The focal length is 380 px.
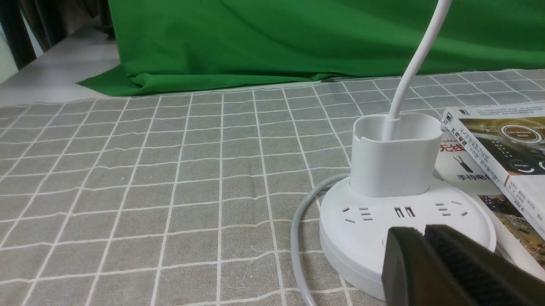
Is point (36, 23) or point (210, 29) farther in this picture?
point (36, 23)

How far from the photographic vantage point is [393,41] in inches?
27.27

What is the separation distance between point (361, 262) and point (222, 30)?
544 mm

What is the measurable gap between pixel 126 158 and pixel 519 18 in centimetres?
68.6

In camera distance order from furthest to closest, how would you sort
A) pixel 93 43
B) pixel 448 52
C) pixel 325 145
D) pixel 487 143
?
pixel 93 43 > pixel 448 52 > pixel 325 145 > pixel 487 143

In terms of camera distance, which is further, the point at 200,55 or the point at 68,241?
the point at 200,55

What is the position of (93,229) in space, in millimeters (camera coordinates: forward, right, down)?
(394, -183, 73)

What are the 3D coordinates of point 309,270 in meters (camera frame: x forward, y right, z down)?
(0.328, 0.031, 0.096)

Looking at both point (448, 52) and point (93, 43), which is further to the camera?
point (93, 43)

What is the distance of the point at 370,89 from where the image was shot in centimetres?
66.7

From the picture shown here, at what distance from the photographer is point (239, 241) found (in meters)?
0.365

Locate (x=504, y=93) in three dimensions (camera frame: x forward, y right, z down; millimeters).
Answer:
(613, 366, -102)

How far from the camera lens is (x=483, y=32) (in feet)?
2.238

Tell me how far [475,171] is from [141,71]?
0.580 m

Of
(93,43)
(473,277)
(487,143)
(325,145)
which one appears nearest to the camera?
(473,277)

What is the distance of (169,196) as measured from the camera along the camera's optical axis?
43.4cm

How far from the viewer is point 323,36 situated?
0.696 metres

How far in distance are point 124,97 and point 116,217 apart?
0.345m

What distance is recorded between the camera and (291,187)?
1.426 ft

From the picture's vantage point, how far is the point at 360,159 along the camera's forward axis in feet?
1.079

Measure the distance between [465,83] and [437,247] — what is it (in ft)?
2.089

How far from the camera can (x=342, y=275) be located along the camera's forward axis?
31.3 cm

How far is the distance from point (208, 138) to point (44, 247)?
0.245 m
